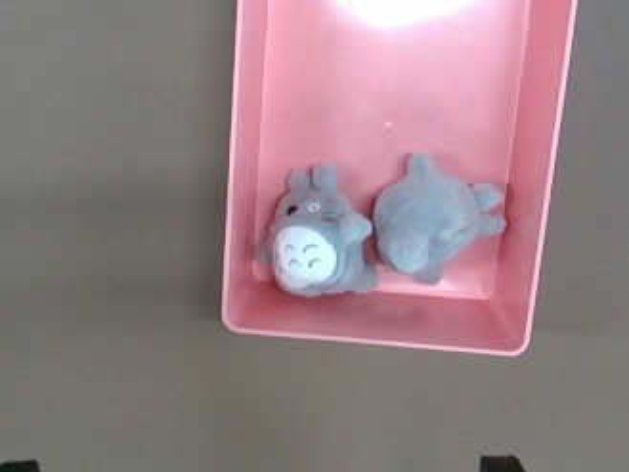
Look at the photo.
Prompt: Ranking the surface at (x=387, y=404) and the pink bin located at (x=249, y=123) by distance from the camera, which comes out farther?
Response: surface at (x=387, y=404)

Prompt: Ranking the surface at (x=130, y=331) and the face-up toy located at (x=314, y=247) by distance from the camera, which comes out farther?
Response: surface at (x=130, y=331)

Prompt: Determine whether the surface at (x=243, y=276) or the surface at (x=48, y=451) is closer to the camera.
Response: surface at (x=243, y=276)

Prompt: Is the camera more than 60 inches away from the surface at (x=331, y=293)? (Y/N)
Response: N

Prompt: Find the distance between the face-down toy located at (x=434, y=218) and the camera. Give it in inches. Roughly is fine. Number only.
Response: 23

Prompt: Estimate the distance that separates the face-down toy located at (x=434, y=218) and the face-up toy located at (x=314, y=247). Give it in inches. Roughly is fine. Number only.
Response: 4

